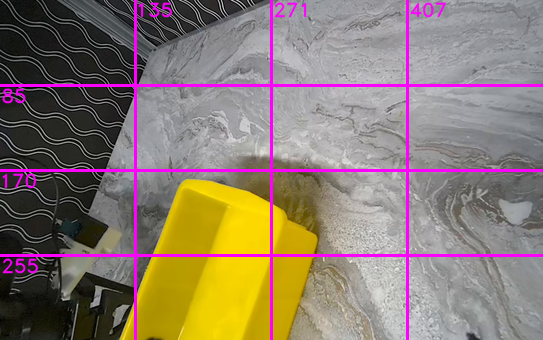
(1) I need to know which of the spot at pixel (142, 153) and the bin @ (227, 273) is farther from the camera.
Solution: the spot at pixel (142, 153)
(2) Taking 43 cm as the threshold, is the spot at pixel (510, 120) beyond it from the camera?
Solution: nope
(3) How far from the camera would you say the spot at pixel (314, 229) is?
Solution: 32 cm
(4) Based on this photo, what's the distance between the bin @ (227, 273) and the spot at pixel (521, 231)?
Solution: 31 cm
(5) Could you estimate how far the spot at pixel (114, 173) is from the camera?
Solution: 73 cm
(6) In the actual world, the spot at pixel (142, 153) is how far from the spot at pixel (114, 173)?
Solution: 11 cm
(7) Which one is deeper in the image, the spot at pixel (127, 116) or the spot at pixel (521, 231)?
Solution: the spot at pixel (127, 116)
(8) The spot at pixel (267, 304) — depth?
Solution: 26 cm
